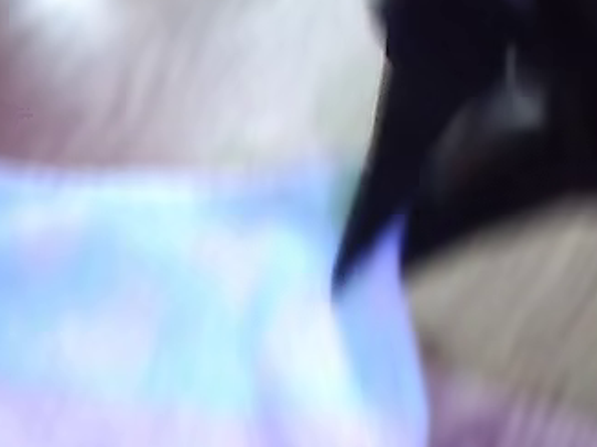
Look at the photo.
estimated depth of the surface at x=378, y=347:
226 millimetres
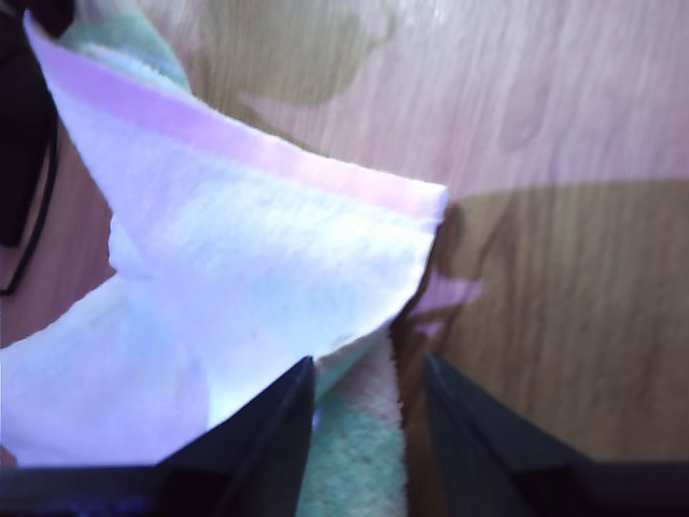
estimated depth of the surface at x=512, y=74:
145 millimetres
